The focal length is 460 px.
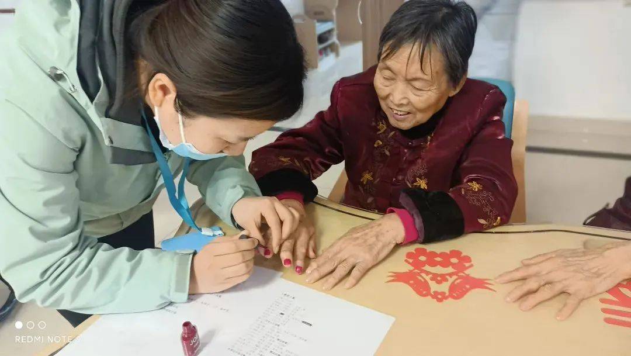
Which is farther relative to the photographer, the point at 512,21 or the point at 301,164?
the point at 512,21

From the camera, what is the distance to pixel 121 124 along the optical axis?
0.73 meters

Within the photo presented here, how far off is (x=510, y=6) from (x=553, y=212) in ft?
3.44

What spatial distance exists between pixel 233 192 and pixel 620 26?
7.29 feet

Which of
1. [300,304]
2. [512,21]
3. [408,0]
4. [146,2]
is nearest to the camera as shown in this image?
[146,2]

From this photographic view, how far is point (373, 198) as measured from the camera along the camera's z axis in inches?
48.2

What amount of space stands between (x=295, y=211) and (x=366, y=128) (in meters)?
0.36

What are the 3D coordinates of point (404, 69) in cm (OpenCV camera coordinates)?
(19, -23, 98)

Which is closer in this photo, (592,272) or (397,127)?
(592,272)

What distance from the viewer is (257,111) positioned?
2.15ft

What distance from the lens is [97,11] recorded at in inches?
25.4

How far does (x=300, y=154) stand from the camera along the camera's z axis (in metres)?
1.15

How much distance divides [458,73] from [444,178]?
278mm

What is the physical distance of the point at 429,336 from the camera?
2.20 ft

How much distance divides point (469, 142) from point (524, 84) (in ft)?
5.63

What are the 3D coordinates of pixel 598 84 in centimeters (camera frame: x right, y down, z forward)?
(148, -49, 241)

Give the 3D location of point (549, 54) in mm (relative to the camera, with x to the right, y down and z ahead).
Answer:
(1245, -656, 2449)

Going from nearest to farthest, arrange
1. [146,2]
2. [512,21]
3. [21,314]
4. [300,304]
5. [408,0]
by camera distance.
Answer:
[146,2] < [300,304] < [408,0] < [21,314] < [512,21]

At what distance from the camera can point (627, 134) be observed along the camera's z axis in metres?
2.42

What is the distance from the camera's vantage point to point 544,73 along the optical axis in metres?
2.51

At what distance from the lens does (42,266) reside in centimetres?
67

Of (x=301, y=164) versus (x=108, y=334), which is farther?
(x=301, y=164)

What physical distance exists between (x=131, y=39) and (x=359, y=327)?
526mm
